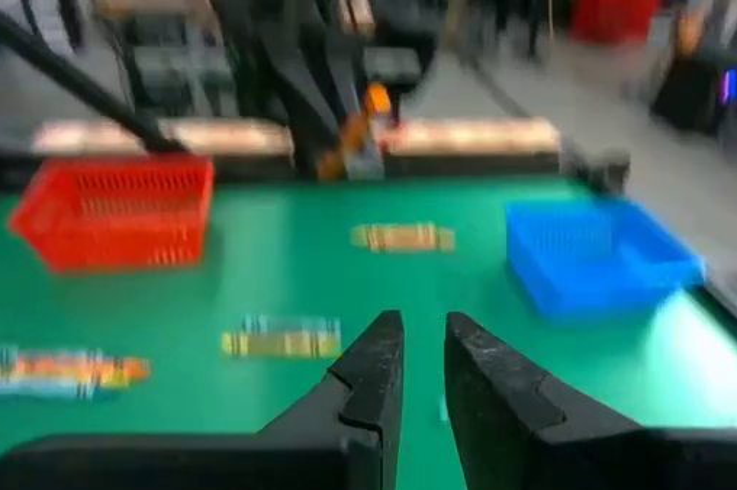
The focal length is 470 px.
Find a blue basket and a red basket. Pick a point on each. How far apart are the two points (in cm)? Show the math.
Blue basket: pixel (598, 260), depth ≈ 50.4 cm
Red basket: pixel (89, 208), depth ≈ 48.2 cm
Difference across the image ≈ 53.5 cm
Depth difference = 50.4 − 48.2 = 2.2 cm
Straight-line distance = √(difference across the image² + depth difference²) = √(53.5² + 2.2²) = 53.5 cm
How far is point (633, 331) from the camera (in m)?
0.423
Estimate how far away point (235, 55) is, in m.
0.254
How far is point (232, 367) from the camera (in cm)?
35.5
